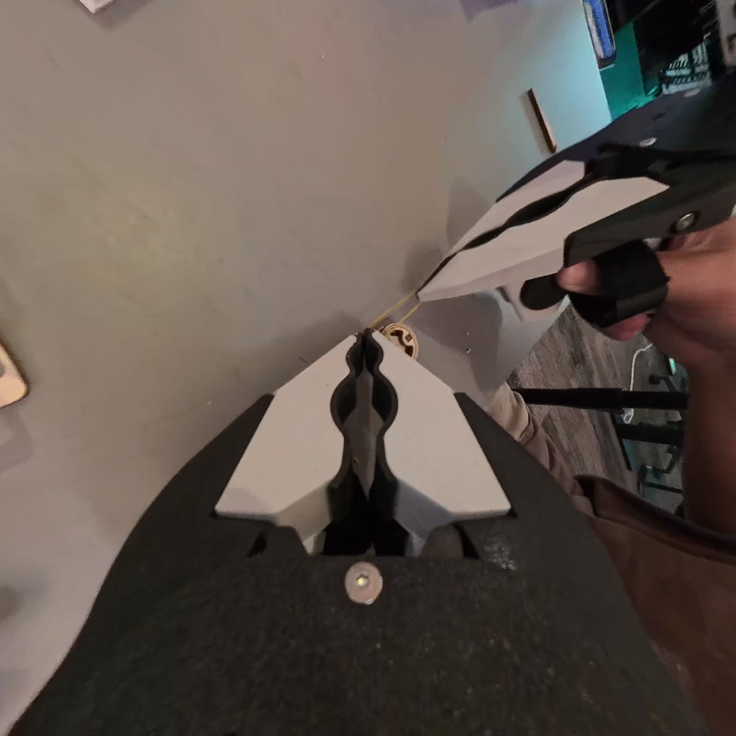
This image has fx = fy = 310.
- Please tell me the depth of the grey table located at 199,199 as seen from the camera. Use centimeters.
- About 12 cm.
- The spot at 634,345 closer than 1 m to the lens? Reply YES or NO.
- NO.
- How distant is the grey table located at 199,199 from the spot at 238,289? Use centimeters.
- About 4 cm.
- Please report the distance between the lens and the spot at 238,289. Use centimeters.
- About 13 cm.
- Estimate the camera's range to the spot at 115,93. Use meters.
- About 0.11 m.
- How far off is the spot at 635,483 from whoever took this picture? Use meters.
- About 2.02 m.
